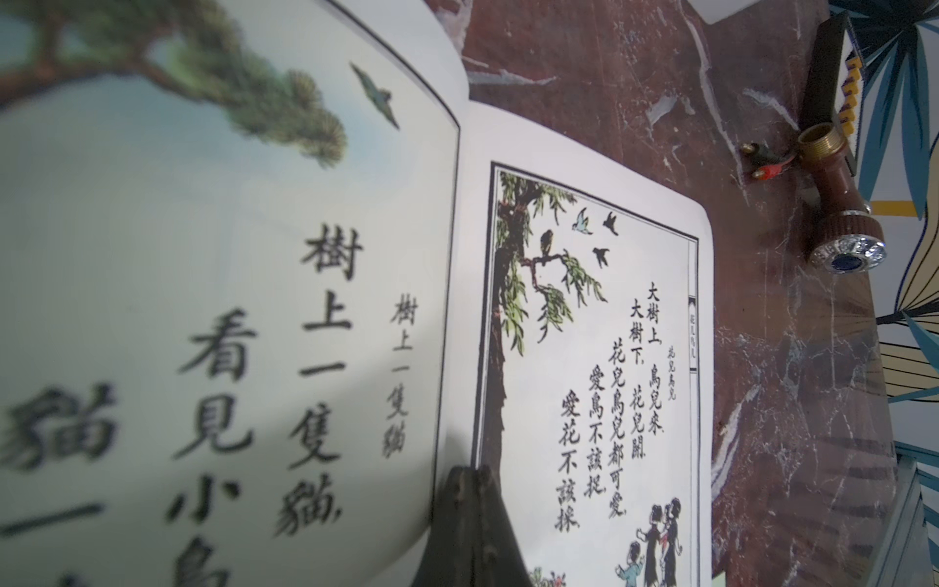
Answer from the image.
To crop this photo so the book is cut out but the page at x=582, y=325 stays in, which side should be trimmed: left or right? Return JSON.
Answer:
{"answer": "left"}
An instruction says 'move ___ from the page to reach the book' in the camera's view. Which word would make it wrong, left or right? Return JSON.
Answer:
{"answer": "right"}
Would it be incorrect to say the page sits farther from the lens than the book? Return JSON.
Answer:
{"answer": "no"}
